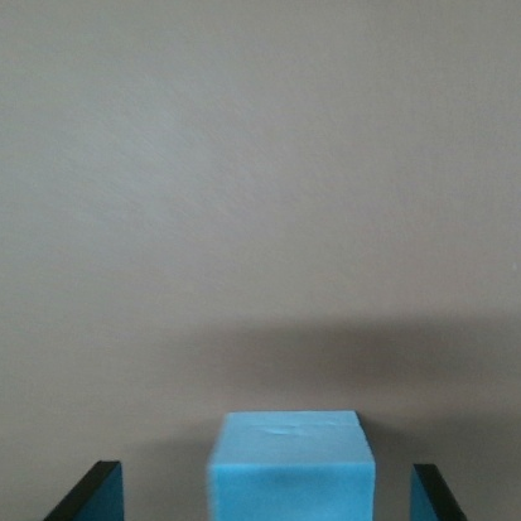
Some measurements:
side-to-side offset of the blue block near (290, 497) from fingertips right: 0.3 inches
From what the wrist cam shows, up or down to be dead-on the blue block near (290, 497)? down
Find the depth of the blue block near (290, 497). 6.7 inches
